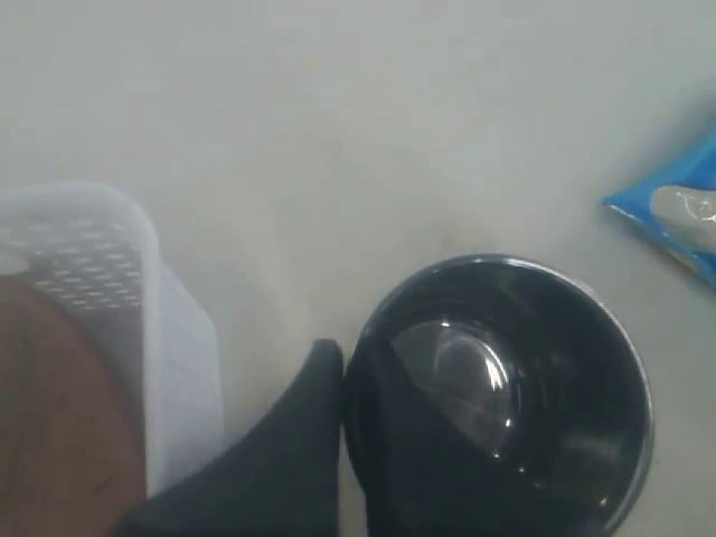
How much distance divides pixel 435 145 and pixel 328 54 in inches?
2.42

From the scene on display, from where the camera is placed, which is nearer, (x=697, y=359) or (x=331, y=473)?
(x=331, y=473)

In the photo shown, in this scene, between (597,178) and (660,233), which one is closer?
(660,233)

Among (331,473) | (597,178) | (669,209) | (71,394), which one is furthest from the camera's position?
(597,178)

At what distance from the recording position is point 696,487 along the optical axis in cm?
18.1

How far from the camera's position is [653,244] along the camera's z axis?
0.21 metres

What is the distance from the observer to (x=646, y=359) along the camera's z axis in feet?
0.64

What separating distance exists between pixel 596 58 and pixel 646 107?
1.14 inches

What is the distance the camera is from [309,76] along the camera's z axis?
9.08 inches

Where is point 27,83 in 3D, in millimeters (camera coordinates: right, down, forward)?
(-136, -67, 230)

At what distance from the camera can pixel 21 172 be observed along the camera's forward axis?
0.22 meters

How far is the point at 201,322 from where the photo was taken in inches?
7.26

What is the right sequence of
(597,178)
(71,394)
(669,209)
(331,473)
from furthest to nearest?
(597,178)
(669,209)
(71,394)
(331,473)

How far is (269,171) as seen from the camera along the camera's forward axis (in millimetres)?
217

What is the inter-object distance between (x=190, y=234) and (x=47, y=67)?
10.0cm

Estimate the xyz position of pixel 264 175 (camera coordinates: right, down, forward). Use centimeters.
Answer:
(-3.6, -2.7, 21.7)

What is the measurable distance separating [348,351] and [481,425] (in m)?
0.07

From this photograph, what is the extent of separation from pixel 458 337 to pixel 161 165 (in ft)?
0.43

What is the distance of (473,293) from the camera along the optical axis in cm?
15.1

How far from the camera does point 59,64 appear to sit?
0.23 metres

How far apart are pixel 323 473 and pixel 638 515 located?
158mm

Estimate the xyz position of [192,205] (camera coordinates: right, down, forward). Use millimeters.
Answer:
(-63, -15, 212)
